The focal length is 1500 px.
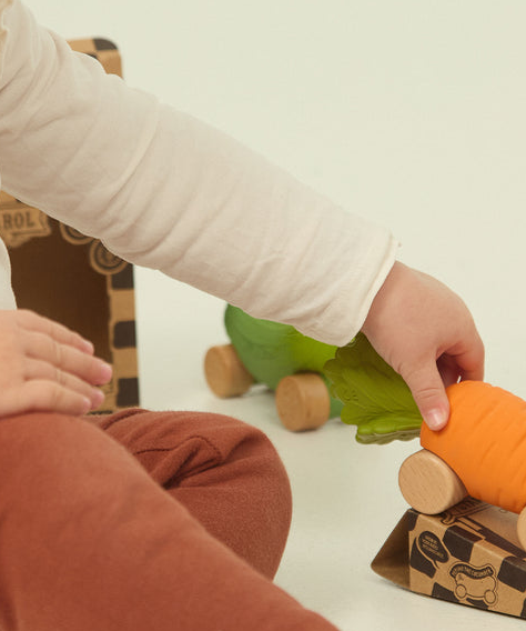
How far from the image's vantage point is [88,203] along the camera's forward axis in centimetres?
111

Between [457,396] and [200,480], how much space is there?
213mm

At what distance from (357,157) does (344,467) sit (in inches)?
32.3

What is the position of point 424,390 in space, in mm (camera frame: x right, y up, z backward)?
(116, -54, -1084)

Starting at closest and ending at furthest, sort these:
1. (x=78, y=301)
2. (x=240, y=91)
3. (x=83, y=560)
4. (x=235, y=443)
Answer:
(x=83, y=560)
(x=235, y=443)
(x=78, y=301)
(x=240, y=91)

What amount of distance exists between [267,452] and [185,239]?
178mm

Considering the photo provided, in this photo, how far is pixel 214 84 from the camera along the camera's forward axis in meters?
2.27

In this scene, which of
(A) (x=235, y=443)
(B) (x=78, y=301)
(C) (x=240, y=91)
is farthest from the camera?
(C) (x=240, y=91)

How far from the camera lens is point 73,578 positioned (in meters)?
0.72

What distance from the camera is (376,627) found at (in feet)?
3.30

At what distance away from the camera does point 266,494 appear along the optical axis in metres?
0.99

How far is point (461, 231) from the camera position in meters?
1.80

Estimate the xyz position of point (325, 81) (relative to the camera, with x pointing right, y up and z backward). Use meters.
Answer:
(0.10, 0.36, -2.29)

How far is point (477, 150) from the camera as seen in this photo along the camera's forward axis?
80.3 inches

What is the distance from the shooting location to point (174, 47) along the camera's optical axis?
93.7 inches

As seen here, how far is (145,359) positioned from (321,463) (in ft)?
1.07

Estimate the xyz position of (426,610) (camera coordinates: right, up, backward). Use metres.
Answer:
(0.11, -0.20, -1.03)

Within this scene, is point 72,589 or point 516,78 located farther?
point 516,78

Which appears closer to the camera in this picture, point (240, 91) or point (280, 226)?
point (280, 226)

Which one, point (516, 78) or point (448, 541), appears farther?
point (516, 78)

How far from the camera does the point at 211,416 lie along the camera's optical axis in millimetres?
1043

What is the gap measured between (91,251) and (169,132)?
0.29 meters

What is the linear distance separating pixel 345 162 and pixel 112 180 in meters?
0.95
